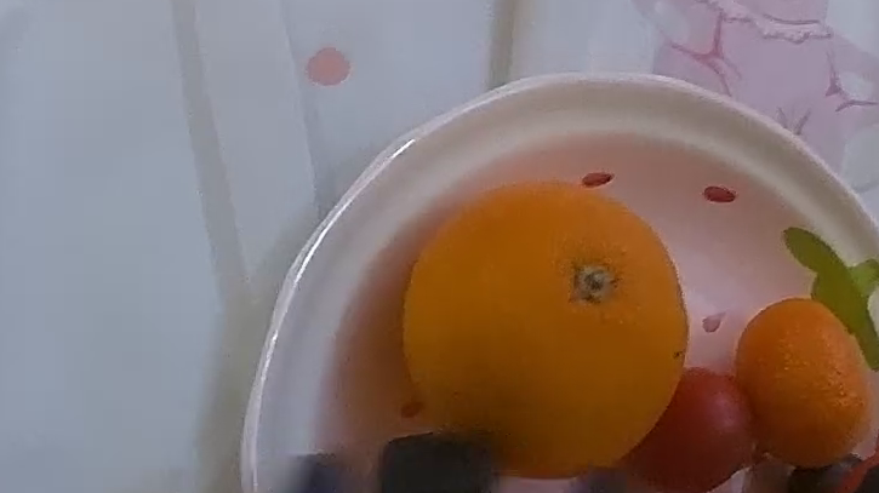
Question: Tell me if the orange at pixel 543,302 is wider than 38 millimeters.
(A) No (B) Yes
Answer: (B)

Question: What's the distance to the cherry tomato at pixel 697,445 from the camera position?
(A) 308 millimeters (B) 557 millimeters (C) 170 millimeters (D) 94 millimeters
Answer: (C)

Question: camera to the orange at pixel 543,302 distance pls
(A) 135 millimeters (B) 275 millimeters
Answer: (A)

